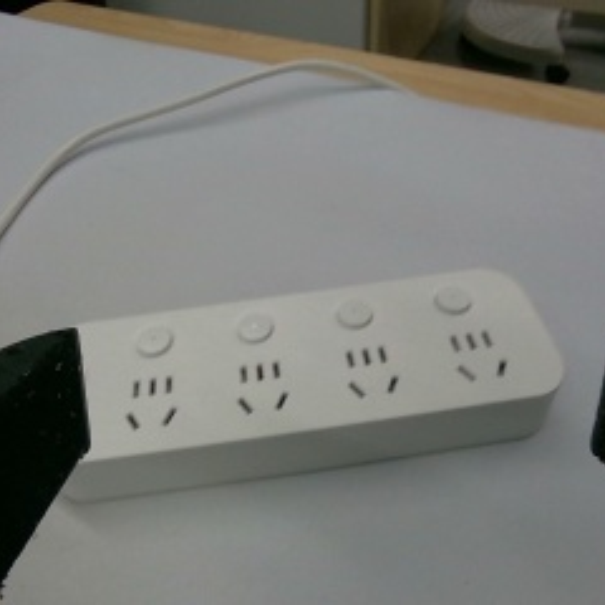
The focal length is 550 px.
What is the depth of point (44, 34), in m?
0.538
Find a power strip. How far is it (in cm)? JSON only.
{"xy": [265, 386], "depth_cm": 20.7}
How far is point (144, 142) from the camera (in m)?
0.385
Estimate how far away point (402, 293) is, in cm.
23.3
